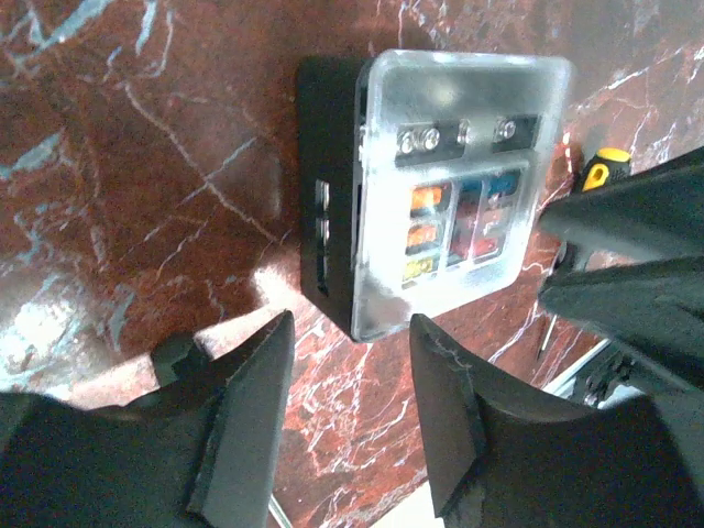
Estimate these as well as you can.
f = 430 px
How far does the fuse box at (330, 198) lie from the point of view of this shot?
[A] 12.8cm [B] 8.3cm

[A]

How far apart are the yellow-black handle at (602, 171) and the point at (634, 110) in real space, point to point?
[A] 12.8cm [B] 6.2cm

[B]

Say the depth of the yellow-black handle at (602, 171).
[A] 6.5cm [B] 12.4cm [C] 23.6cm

[C]

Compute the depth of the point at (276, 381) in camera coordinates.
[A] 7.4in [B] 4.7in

[B]

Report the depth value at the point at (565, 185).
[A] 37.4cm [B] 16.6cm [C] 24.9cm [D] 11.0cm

[C]

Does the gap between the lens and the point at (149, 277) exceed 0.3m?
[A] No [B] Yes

[A]

